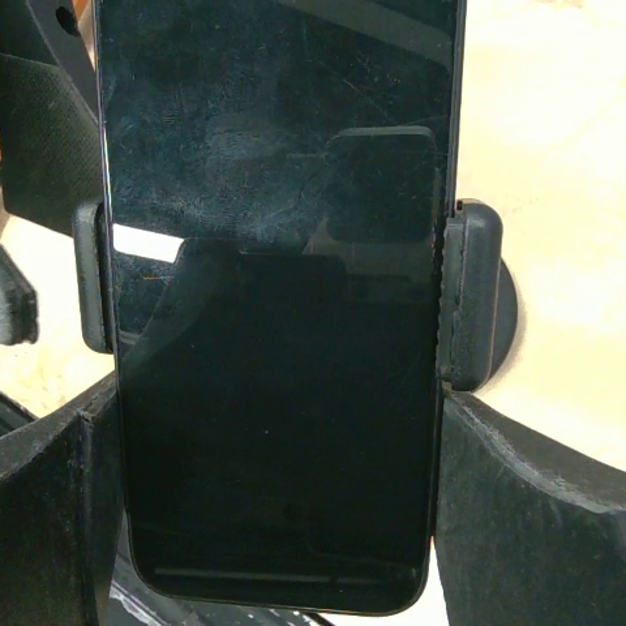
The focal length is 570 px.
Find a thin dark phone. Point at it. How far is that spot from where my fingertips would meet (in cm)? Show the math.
Where the fingertips would meet: at (277, 380), depth ≈ 15.0 cm
Thin dark phone: at (278, 101), depth ≈ 10.7 cm
Ahead = object depth − fingertip depth = 10.7 − 15.0 = -4.3 cm
Right of the fingertips ≈ 0.1 cm
Down from the fingertips ≈ -5.7 cm
Straight-line distance = √(ahead² + right² + down²) = √((-4.3)² + 0.1² + (-5.7)²) = 7.1 cm
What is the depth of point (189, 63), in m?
0.11
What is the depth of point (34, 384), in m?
0.44
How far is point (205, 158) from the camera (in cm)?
11.1
